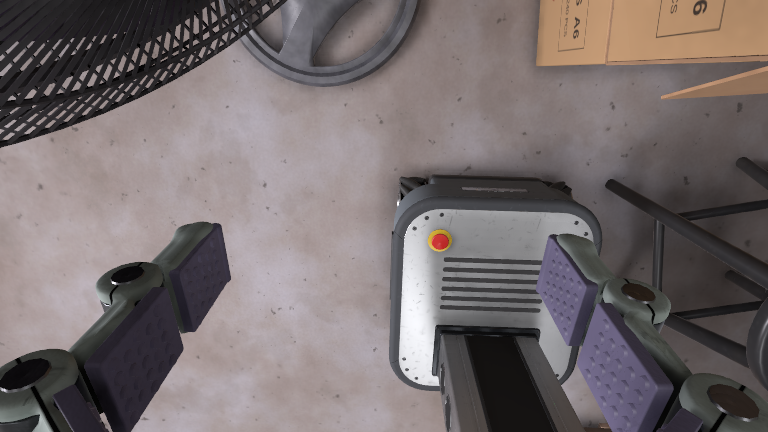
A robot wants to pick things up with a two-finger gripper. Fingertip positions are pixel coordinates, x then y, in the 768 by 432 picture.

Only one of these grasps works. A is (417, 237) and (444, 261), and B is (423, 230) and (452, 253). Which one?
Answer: B

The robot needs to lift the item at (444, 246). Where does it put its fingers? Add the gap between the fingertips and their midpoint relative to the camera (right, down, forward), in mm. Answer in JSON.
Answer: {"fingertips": [[426, 244], [454, 237]], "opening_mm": 56, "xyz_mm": [111, 49, 806]}

